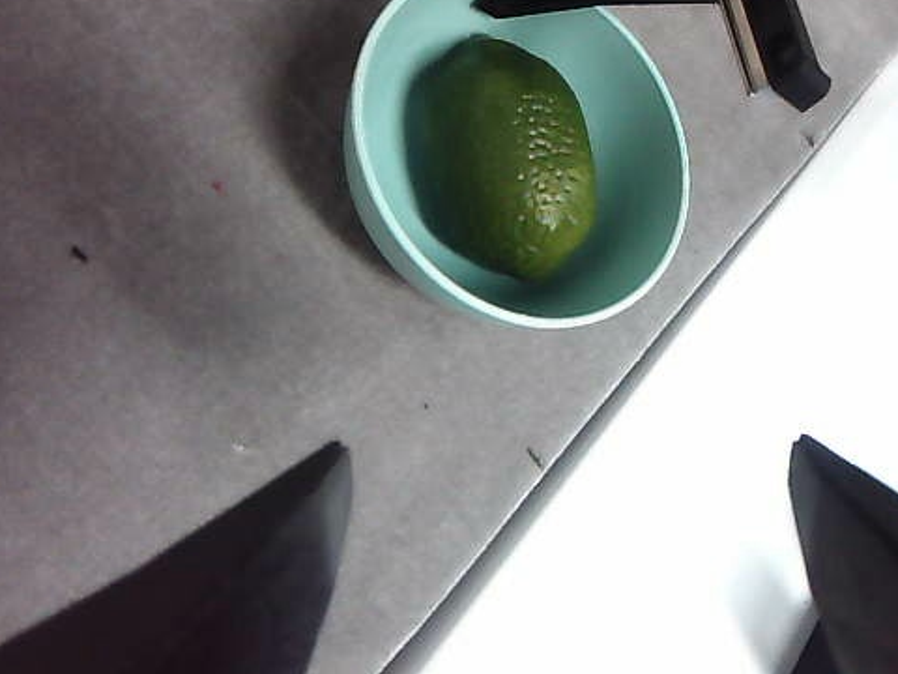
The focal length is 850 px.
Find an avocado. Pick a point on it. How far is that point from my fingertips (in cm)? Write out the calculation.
Where the fingertips would meet: pixel (580, 461), depth ≈ 12.3 cm
Avocado: pixel (506, 156), depth ≈ 26.5 cm
Forward = object depth − fingertip depth = 26.5 − 12.3 = 14.2 cm
Right of the fingertips ≈ -2.2 cm
Down from the fingertips ≈ -6.1 cm
Straight-line distance = √(forward² + right² + down²) = √(14.2² + (-2.2)² + (-6.1)²) = 15.6 cm
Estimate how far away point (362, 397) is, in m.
0.277
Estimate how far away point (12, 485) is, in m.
0.223
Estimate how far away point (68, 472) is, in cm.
23.0
